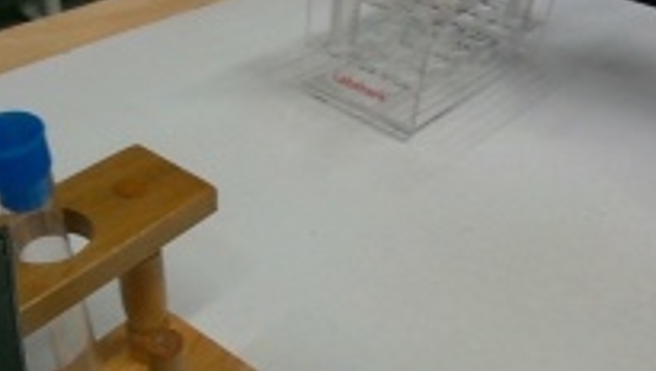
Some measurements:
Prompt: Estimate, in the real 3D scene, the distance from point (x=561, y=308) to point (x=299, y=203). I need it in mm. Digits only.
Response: 129

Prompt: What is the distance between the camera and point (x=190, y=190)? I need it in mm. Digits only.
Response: 199

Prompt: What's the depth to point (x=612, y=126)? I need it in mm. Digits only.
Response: 430

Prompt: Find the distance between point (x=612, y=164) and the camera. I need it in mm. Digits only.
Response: 395

